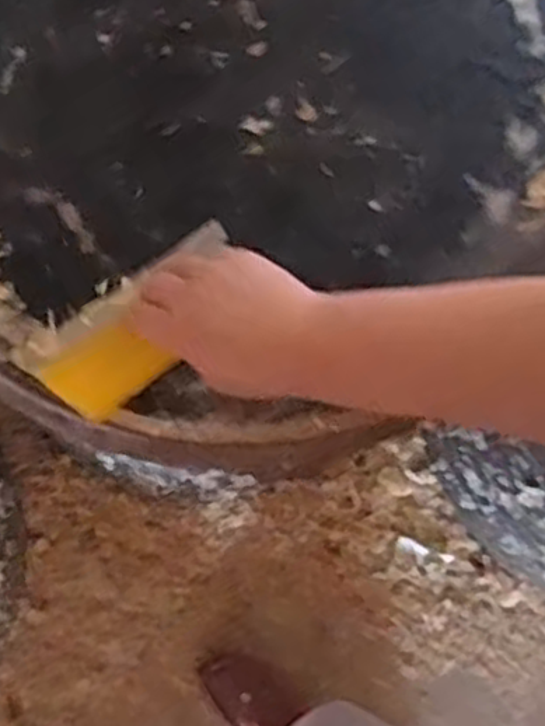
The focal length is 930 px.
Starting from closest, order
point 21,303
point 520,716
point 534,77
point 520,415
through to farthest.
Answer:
point 520,415 → point 21,303 → point 534,77 → point 520,716

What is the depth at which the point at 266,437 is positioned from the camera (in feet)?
2.120

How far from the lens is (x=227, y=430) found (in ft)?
2.114

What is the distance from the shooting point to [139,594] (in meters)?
1.284

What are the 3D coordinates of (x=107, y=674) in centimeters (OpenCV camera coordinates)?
(-22.4, 41.7, 125.7)

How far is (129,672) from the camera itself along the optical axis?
1.259 metres

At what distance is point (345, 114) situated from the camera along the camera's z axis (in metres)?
0.685

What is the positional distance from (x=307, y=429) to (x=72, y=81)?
0.309 m

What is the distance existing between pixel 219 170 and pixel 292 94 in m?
0.081

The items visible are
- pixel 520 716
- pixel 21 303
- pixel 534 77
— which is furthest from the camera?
pixel 520 716

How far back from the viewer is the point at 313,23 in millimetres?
700

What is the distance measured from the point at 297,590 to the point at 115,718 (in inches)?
11.65

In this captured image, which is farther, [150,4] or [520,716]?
[520,716]

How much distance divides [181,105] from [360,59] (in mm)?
140

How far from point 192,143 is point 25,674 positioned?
0.853m

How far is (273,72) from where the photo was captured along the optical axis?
686mm

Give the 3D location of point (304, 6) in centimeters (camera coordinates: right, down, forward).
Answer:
(2.4, -27.3, 69.9)

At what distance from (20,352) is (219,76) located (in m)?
0.255

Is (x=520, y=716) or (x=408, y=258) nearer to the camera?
(x=408, y=258)

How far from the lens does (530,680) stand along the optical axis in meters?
1.300

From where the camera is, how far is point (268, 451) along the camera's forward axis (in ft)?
2.143

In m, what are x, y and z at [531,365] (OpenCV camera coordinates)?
(0.123, 0.000, 0.465)
